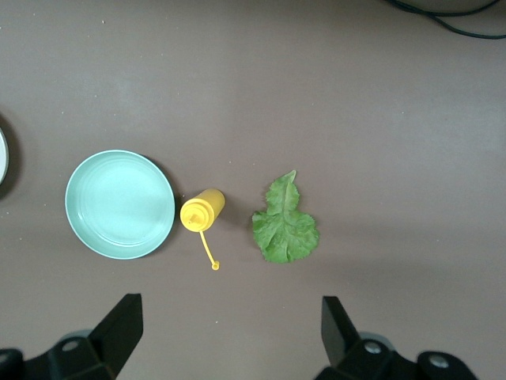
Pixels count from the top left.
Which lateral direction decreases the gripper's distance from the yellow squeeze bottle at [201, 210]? Left.
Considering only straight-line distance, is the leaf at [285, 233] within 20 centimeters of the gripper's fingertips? No.
